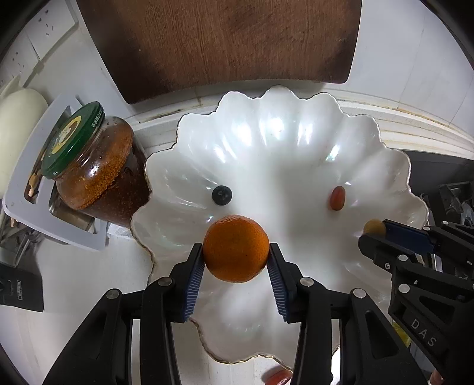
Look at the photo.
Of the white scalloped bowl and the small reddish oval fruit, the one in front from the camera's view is the small reddish oval fruit.
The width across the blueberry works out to 22 mm.
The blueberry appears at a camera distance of 194 mm.
